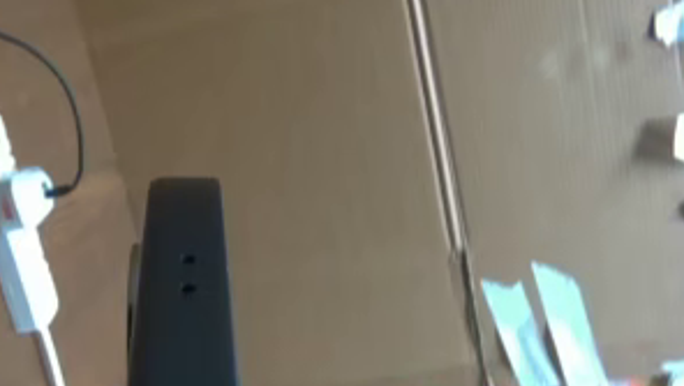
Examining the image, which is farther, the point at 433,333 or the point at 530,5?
the point at 433,333

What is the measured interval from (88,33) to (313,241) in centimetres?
41.9

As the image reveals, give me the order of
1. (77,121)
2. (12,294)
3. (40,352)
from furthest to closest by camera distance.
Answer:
(77,121)
(40,352)
(12,294)

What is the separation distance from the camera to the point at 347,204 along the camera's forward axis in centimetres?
103.8

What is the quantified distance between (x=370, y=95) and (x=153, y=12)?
0.305 meters

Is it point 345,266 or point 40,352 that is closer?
point 40,352

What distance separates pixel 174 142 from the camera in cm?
101.6

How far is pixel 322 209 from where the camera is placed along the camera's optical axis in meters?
1.041

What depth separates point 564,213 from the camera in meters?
1.043

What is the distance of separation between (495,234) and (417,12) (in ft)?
1.016

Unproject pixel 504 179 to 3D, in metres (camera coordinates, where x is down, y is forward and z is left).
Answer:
(-0.019, 1.028, -0.203)

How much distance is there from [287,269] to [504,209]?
0.298 m

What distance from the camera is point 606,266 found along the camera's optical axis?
1065 millimetres

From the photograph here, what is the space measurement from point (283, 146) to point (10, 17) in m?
0.397

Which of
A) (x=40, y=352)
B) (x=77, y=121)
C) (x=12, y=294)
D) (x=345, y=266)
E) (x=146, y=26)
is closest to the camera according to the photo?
(x=12, y=294)

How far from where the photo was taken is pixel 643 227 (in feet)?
3.452

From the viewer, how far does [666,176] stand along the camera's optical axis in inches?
40.76

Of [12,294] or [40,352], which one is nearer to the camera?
[12,294]

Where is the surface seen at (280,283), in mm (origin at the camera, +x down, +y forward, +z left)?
(127, 1074, 89)

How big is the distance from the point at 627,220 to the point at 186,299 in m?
1.025

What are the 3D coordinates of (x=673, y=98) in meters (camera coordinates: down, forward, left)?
(-0.117, 1.009, -0.396)

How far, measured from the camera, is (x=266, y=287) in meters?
1.078

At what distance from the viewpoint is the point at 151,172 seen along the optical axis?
3.381 ft
